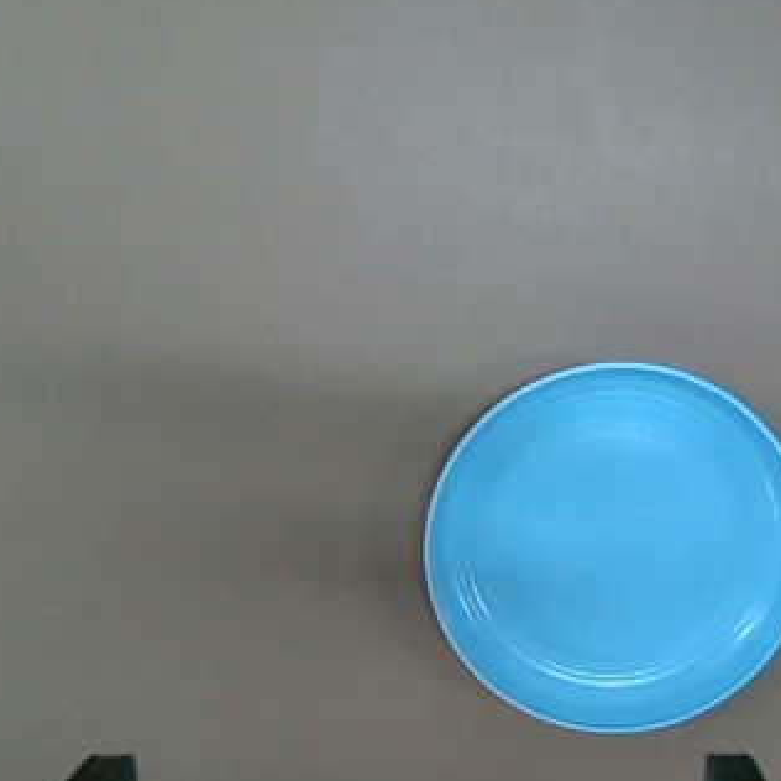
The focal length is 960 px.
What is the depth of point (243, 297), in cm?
49.6
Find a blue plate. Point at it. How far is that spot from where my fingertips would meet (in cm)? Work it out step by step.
Where the fingertips would meet: pixel (424, 776), depth: about 16.4 cm
Blue plate: pixel (616, 549), depth: about 51.3 cm
Ahead = object depth - fingertip depth = 51.3 - 16.4 = 34.9 cm
Right of the fingertips: about 8.1 cm
Down from the fingertips: about 1.0 cm
Distance = sqrt(ahead^2 + right^2 + down^2) = sqrt(34.9^2 + 8.1^2 + 1.0^2) = 35.8 cm
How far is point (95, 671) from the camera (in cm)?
53.2
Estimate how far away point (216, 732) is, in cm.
53.8
